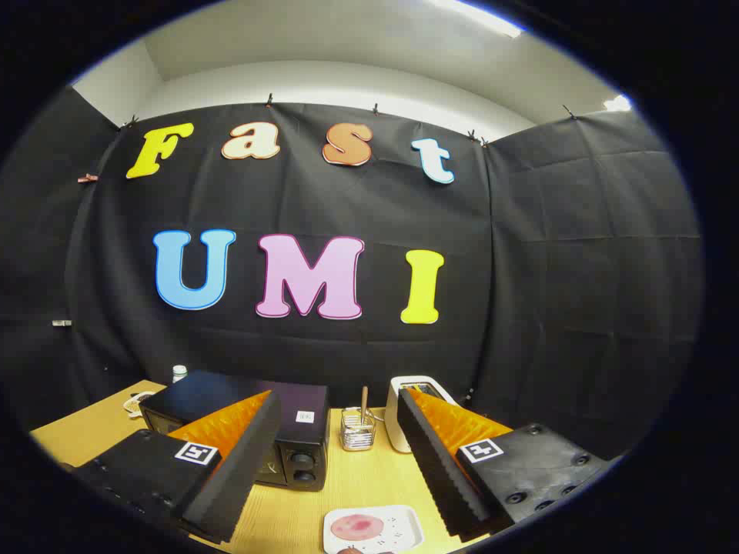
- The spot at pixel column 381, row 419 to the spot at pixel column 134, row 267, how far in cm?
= 106.8
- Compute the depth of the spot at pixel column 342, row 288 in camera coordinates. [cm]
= 86.2
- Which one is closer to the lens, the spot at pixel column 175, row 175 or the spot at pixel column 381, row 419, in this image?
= spot at pixel column 381, row 419
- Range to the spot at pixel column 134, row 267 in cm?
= 64.6
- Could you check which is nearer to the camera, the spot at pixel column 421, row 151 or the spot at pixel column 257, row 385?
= spot at pixel column 257, row 385
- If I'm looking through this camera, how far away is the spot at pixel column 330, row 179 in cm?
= 88.4
